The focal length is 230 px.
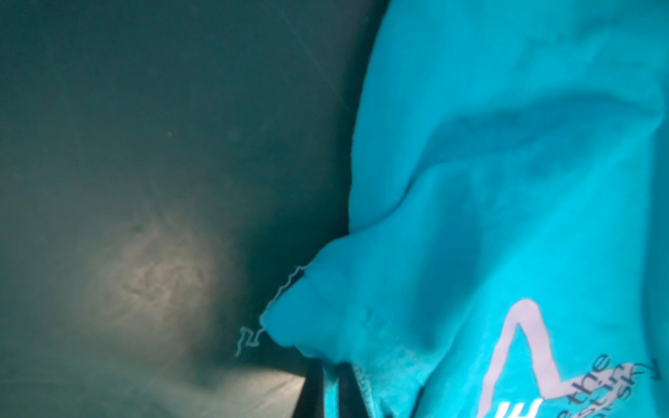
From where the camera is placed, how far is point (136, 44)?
5.7 centimetres

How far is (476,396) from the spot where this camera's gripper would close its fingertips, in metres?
0.08

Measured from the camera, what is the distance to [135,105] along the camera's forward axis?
0.06 meters

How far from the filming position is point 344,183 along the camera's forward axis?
0.256 ft

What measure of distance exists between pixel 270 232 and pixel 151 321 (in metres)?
0.05

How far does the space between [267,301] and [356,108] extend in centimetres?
6.7

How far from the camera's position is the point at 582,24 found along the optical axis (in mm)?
69

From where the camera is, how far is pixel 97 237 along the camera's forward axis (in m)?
0.07

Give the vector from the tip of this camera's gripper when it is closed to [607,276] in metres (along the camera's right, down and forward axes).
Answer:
(0.124, -0.027, 0.010)

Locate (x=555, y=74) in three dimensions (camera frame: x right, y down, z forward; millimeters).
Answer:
(68, -41, 72)

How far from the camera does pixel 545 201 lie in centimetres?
7.6

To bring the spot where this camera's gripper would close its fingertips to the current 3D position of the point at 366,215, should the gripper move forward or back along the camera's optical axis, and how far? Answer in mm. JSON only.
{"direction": "back", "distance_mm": 18}

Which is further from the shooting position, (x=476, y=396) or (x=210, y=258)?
(x=476, y=396)

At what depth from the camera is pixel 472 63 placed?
67 mm

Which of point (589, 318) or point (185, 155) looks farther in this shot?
point (589, 318)

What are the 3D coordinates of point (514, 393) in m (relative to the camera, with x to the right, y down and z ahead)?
(0.096, 0.085, 0.122)

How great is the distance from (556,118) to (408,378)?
101mm

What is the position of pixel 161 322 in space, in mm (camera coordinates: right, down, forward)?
(-56, 32, 76)

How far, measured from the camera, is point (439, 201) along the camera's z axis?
0.08 metres

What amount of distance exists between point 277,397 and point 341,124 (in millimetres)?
101

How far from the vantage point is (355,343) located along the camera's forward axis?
0.09 metres

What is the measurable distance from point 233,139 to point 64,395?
0.10 m

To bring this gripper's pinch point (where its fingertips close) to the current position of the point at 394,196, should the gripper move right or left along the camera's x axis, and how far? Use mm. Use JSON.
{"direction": "right", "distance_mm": 21}

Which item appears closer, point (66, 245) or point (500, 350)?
point (66, 245)

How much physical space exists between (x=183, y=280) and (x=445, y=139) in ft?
0.30
